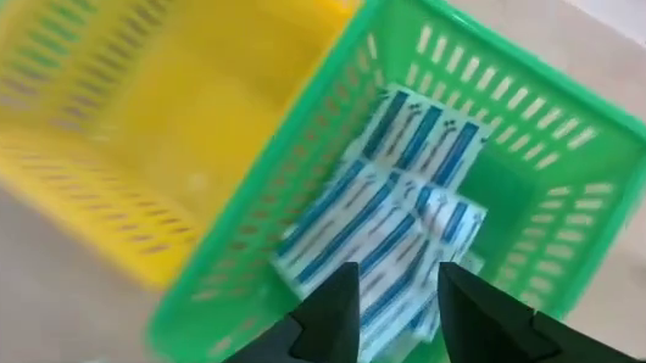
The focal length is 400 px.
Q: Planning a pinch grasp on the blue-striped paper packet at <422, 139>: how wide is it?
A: 3 centimeters
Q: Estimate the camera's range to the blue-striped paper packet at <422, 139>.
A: 18 centimeters
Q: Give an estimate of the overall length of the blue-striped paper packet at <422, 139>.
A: 5 centimeters
